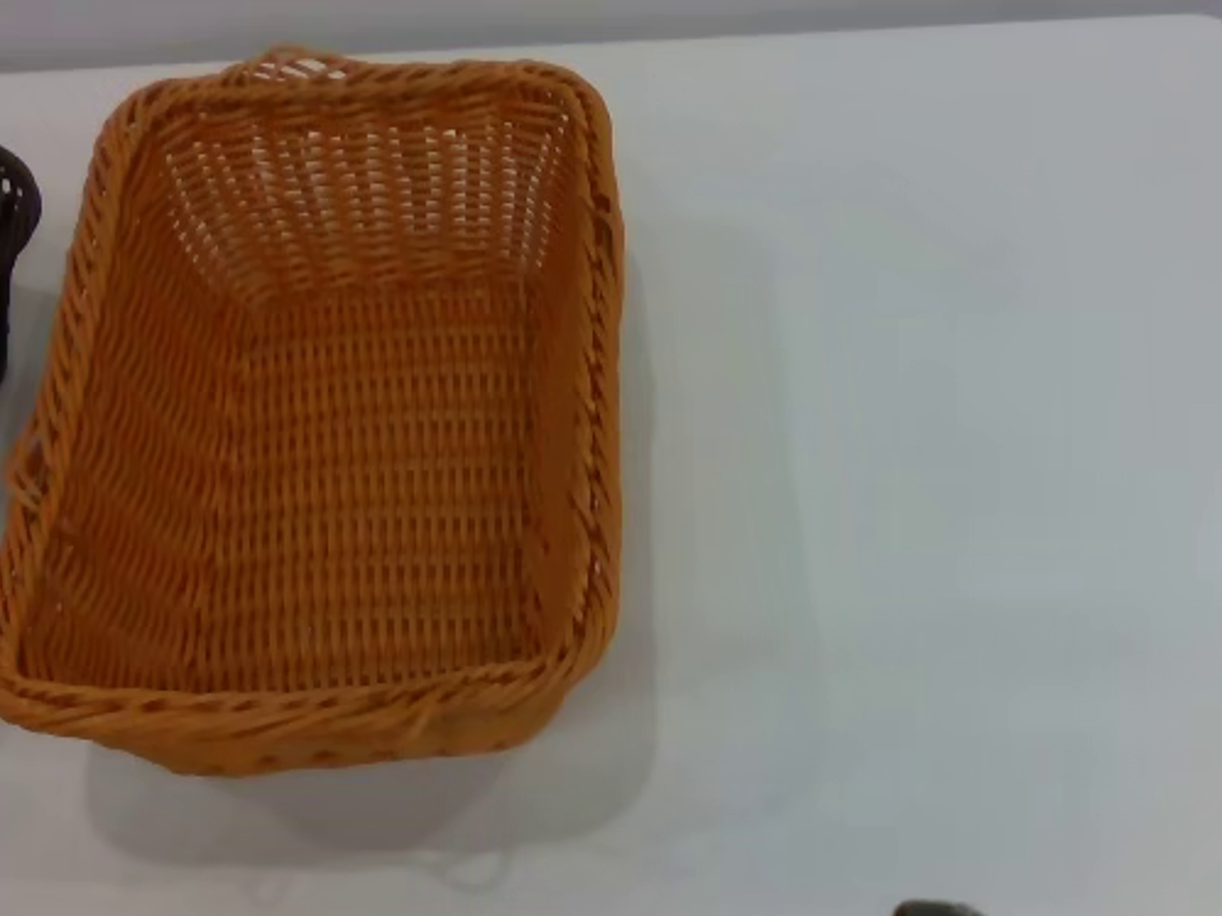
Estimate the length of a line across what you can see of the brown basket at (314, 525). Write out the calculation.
True size: about 18.2 cm
Edges: (40, 399), (614, 433)
Apparent size = sqrt((614 - 40)^2 + (433 - 399)^2) = 575 px
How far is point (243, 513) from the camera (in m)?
0.55
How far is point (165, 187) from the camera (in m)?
0.56
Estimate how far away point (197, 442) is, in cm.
55.1
